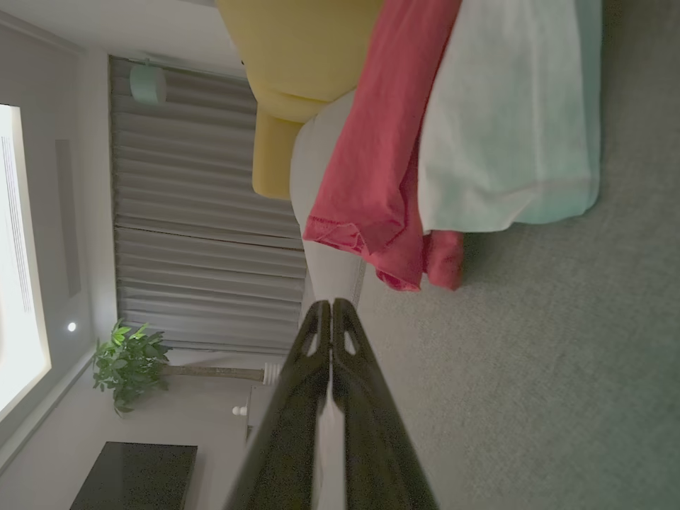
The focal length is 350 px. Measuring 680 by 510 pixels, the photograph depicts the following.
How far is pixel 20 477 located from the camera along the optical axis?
2161 mm

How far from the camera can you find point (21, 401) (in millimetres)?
2582

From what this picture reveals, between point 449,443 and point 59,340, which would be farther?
point 59,340

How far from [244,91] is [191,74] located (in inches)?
18.95

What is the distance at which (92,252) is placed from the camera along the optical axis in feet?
11.379

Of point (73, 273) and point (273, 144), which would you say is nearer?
point (273, 144)

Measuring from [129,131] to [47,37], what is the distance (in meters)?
0.915

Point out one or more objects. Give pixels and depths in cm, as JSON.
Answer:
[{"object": "garment", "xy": [441, 156], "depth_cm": 16.3}]

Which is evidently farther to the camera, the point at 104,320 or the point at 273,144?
the point at 104,320

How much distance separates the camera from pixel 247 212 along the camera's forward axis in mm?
3639

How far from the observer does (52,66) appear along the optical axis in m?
2.709

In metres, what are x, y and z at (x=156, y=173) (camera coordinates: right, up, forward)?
(-1.799, 0.793, 3.409)

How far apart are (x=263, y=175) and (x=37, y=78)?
6.026ft

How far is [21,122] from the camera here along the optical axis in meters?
2.472

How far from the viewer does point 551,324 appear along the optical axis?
0.139 m

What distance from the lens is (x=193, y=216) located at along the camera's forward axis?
356.7 cm

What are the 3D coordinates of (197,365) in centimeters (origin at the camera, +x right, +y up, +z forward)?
(-148.3, -115.2, 349.2)

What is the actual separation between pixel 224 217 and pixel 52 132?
5.100ft
